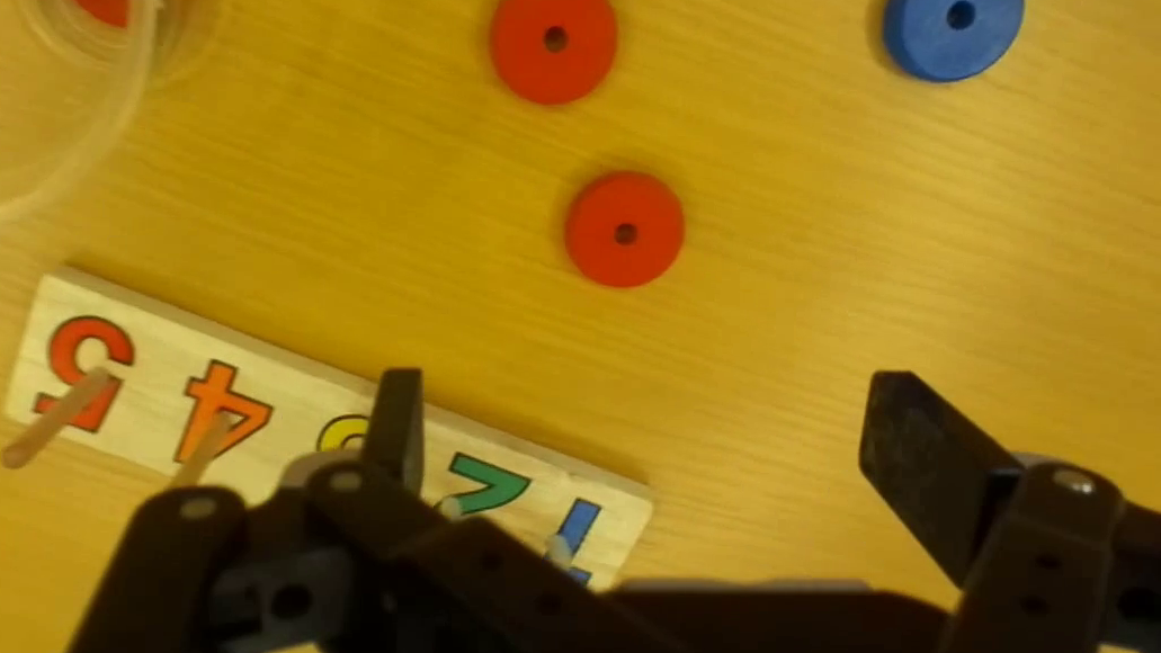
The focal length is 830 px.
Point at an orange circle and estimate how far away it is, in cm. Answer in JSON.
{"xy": [555, 25], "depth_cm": 23.6}
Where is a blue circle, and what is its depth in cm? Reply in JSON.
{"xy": [955, 2], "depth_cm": 23.8}
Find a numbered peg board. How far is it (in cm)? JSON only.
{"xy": [195, 368], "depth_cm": 26.9}
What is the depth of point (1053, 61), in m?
0.25
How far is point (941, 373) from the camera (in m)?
0.29
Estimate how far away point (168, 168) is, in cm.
25.8
